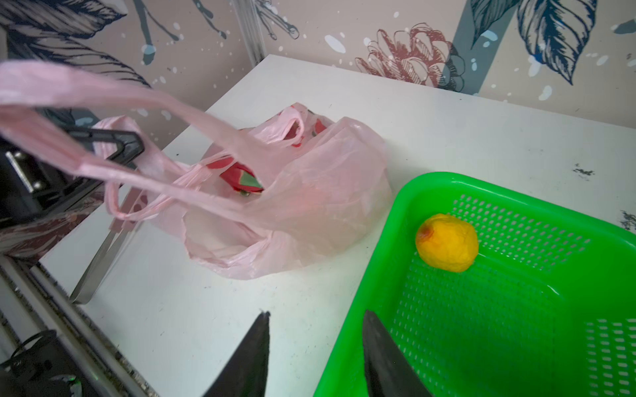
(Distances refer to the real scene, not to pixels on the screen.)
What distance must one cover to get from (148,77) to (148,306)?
1.521ft

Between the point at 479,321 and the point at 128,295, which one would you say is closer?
the point at 479,321

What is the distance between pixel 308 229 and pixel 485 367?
25.9 centimetres

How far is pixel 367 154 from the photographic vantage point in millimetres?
254

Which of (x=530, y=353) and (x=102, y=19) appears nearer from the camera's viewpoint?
(x=530, y=353)

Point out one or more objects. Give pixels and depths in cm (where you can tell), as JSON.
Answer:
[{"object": "magenta dragon fruit", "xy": [240, 179]}, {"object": "yellow fruit", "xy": [446, 242], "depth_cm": 26.7}]

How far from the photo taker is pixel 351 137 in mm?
256

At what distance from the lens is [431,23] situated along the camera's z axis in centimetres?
47.2

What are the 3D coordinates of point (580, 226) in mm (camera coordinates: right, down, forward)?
(281, 32, 237)

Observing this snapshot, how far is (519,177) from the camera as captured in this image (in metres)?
0.384

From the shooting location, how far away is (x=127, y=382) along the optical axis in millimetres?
289

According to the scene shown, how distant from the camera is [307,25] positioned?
60.3 cm

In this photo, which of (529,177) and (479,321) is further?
(529,177)

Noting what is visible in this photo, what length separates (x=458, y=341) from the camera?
0.271 m

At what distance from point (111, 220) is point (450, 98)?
745 millimetres

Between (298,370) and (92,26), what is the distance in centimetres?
64.3

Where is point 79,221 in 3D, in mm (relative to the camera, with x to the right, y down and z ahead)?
(-516, 54, 482)

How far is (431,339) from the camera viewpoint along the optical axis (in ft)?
0.902
